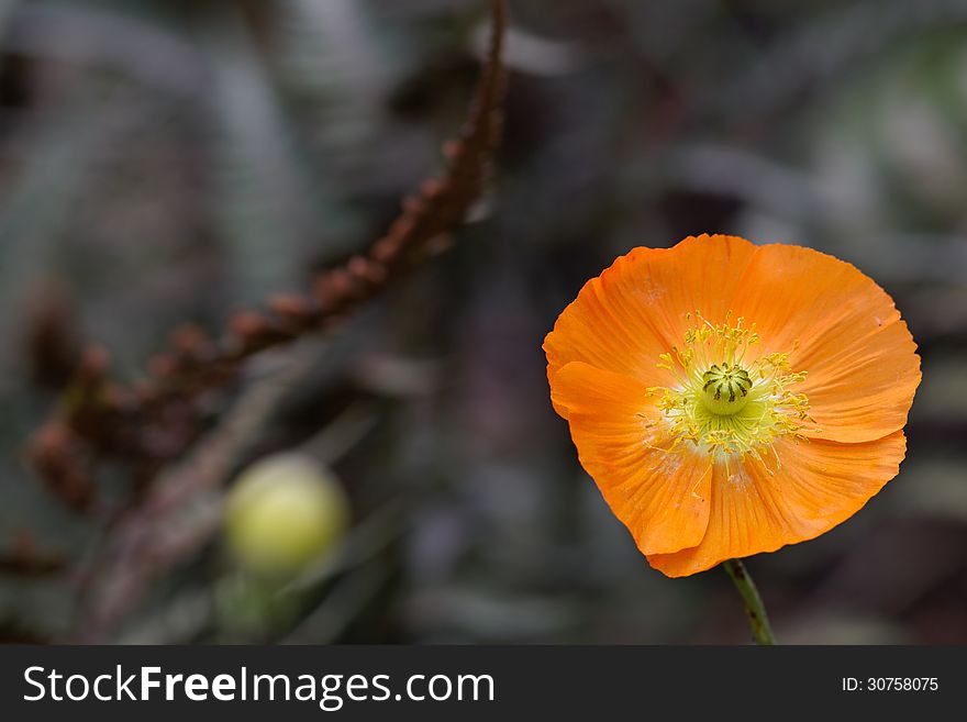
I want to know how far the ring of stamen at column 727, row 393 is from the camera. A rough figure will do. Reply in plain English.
The distance between the lens and the ring of stamen at column 727, row 393 is 32 centimeters.
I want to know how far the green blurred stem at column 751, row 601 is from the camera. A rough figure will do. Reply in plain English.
The distance between the lens and the green blurred stem at column 751, row 601 is 27 centimeters.
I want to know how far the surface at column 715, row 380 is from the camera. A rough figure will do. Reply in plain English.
The distance between the lens and the surface at column 715, row 380 is 32 centimeters.
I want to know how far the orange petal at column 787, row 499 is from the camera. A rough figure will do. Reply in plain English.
The distance between the lens and the orange petal at column 787, row 499 is 29 centimeters.
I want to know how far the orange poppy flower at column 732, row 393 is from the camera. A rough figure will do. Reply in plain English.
The distance between the lens and the orange poppy flower at column 732, row 393 is 32 centimeters.
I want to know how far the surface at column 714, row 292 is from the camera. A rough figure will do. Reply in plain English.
The distance between the lens and the surface at column 714, row 292 is 30 centimeters.
